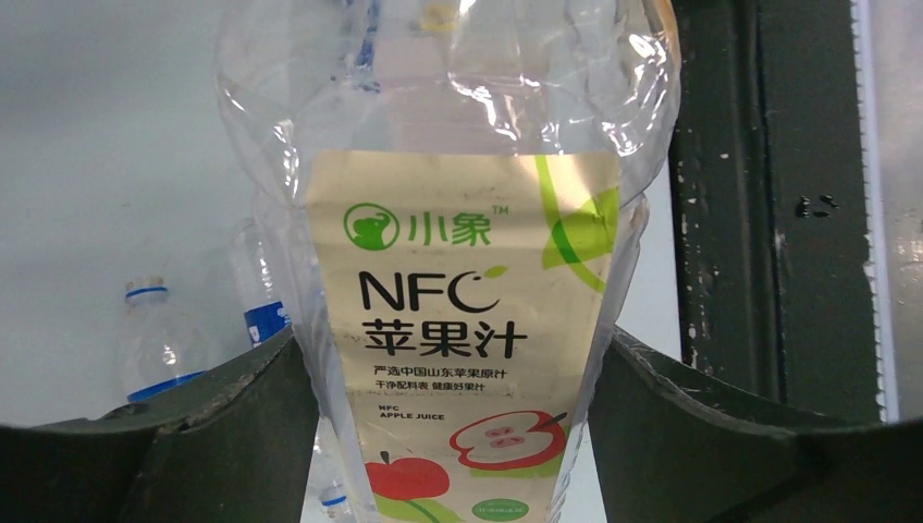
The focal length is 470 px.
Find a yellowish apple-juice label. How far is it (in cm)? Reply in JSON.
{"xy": [466, 240], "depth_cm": 7.7}
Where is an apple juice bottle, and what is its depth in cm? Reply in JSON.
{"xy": [450, 125], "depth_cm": 6.9}
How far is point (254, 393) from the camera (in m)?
0.09
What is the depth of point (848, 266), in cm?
31.8
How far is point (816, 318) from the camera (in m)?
0.32
